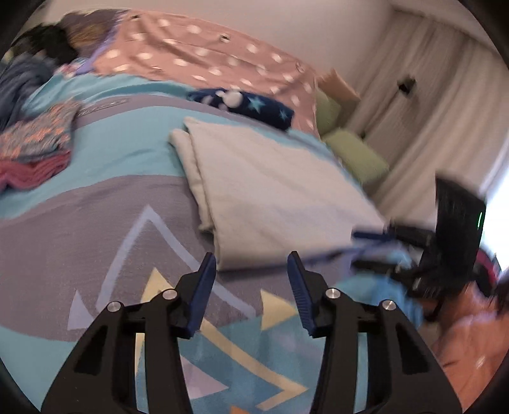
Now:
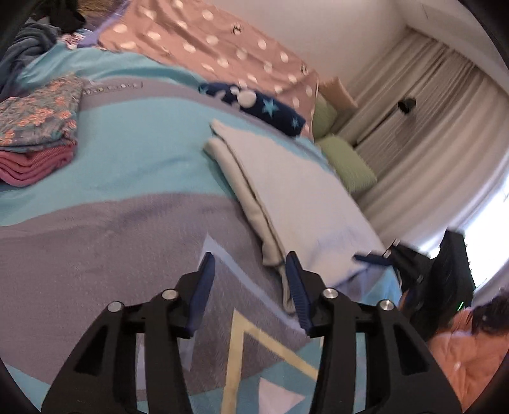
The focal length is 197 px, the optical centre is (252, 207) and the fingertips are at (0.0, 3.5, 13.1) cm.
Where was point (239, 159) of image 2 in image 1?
[195, 144]
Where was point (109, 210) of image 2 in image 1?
[83, 193]
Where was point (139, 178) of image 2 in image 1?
[109, 167]
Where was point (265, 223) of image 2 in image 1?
[202, 191]
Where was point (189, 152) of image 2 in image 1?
[156, 145]
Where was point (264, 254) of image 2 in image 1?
[200, 221]
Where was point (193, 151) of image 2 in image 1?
[160, 144]
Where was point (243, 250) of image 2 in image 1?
[180, 219]
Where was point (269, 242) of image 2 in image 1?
[202, 206]
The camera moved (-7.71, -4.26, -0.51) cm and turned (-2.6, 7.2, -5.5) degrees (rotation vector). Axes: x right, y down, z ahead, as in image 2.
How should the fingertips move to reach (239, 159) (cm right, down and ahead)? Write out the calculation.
Match in image 1: (195, 144)
Lens distortion: small
Without the rotation = (195, 144) rotated by (2.6, -7.2, 5.5) degrees = (173, 124)
Shift in x = 173 - 239 = -66 px
Pixels from centre = 173 - 252 = -79 px
Depth = (focal length · move right - pixels from centre · move ahead) / shift = (197 · (-7.71) - (-79) · (-0.51)) / (-66) = (-1518.87 - 40.29) / (-66) = -1559.16 / (-66) = 23.6 cm
Right of the camera ≈ -1.5 cm
Down from the camera ≈ -5.9 cm
From the fingertips = (right, down, depth) - fingertips = (-1.5, -5.9, 23.6) - (0.0, 3.5, 13.1) = (-1.5, -9.4, 10.5) cm
Would the fingertips close on that exact spot? no
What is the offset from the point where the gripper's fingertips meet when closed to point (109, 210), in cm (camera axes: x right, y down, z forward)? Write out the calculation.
Match in image 1: (83, 193)
Lens distortion: too large to triangulate
Depth by eye ≈ 13.2 cm
Right of the camera ≈ -11.8 cm
Down from the camera ≈ 0.3 cm
From the fingertips = (right, down, depth) - fingertips = (-11.8, 0.3, 13.2) - (0.0, 3.5, 13.1) = (-11.8, -3.2, 0.1) cm
Would the fingertips close on that exact spot? no
